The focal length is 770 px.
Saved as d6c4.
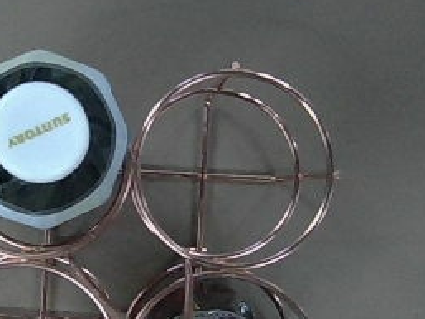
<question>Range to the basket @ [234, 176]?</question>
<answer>roughly 44.3 centimetres</answer>
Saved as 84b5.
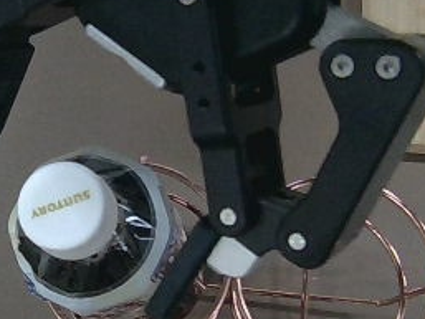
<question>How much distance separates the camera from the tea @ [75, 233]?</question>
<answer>roughly 25.9 centimetres</answer>
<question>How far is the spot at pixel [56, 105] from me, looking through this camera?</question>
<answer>roughly 48.9 centimetres</answer>
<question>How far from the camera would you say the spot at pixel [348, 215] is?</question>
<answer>roughly 19.1 centimetres</answer>
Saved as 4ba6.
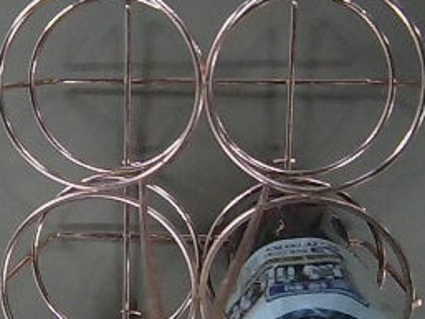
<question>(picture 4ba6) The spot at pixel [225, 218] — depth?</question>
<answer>roughly 44.1 centimetres</answer>
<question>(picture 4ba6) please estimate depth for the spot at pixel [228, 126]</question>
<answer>roughly 43.9 centimetres</answer>
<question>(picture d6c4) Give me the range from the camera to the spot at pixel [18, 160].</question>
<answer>roughly 26.3 centimetres</answer>
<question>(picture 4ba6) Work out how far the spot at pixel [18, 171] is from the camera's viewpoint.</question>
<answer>roughly 43.8 centimetres</answer>
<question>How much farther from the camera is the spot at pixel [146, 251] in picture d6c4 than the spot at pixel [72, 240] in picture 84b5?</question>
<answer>17.6 centimetres</answer>
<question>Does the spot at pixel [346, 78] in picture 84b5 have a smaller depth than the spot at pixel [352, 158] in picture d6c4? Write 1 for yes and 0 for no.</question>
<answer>1</answer>
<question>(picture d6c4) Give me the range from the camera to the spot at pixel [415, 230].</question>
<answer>roughly 45.6 centimetres</answer>
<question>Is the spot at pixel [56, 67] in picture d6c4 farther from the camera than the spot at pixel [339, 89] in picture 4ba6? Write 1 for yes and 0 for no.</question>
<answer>0</answer>
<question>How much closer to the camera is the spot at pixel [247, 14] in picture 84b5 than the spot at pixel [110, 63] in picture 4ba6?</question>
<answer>24.1 centimetres</answer>
